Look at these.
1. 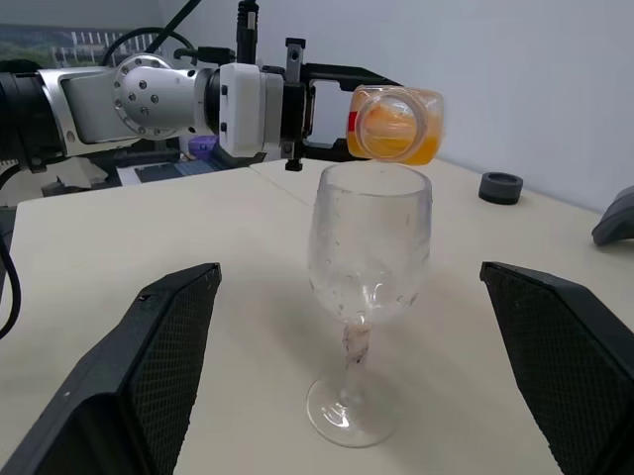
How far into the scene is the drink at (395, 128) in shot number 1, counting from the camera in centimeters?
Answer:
21.9
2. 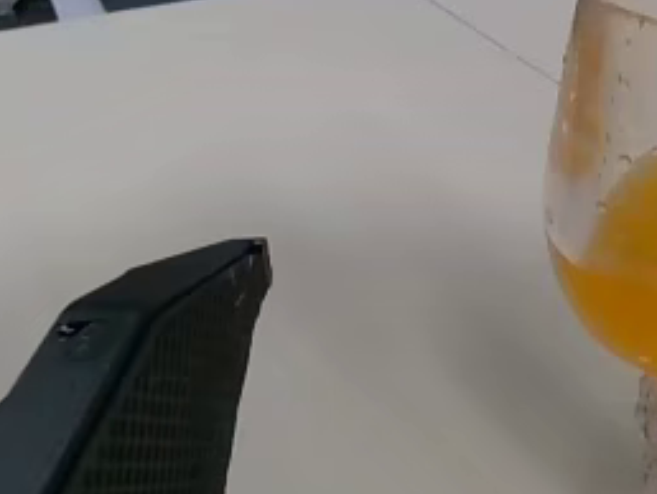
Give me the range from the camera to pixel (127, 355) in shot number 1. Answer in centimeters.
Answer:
6.2
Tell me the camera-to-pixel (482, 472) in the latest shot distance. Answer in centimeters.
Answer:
31.3
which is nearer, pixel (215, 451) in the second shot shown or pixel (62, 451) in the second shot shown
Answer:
pixel (62, 451) in the second shot shown
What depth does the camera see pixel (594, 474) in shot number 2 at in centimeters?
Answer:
30.5
